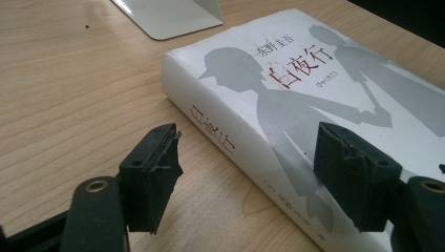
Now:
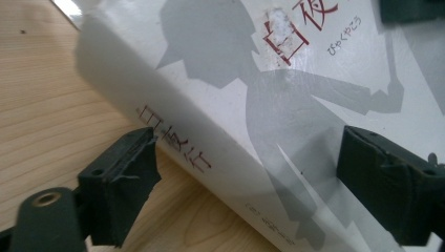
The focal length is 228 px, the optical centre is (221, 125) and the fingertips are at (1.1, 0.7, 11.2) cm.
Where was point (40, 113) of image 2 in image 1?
[107, 96]
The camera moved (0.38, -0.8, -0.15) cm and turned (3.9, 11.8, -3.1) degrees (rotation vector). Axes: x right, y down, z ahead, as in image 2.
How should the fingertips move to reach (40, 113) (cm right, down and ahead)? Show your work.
In image 1: (107, 96)
Lens distortion: small
Corrected for the turn = (107, 96) rotated by (-3.9, -11.8, 3.1) degrees = (43, 100)
Shift in y = 100 - 113 = -13 px
Pixels from centre = 100 - 125 = -25 px
Depth = (focal length * move down - pixels from centre * move ahead) / shift = (228 * (-0.8) - (-25) * (-0.15)) / (-13) = (-182.4 - 3.75) / (-13) = -186.15 / (-13) = 14.3 cm
Right of the camera: about -11.5 cm
Down from the camera: about -0.7 cm
Offset = (right, down, depth) - fingertips = (-11.5, -0.7, 14.3) - (1.1, 0.7, 11.2) = (-12.6, -1.4, 3.1) cm
If I closed now, would that point be between the fingertips? no
